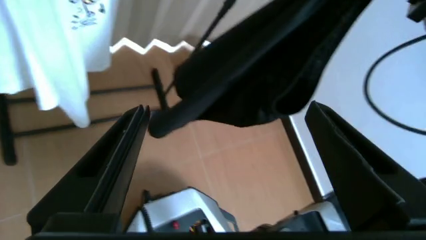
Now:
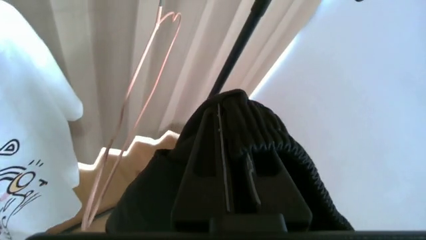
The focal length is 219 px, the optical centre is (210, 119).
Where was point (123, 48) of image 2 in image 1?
out of view
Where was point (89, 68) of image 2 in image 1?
out of view
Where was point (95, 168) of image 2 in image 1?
[114, 52]
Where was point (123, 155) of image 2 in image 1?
[141, 53]
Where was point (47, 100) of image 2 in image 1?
out of view
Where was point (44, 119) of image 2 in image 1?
out of view
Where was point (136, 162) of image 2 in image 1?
[152, 61]
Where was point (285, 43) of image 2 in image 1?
out of view
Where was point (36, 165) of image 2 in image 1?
out of view
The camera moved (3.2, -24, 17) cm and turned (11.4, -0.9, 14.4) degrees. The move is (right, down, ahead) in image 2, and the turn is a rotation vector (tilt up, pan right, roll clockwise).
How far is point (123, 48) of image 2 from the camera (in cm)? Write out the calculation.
Same point in image 1: out of view, so can't triangulate
Estimated depth ~ 74.8 cm
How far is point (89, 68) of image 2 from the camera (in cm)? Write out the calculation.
Same point in image 1: out of view, so can't triangulate
Estimated depth ~ 73.0 cm
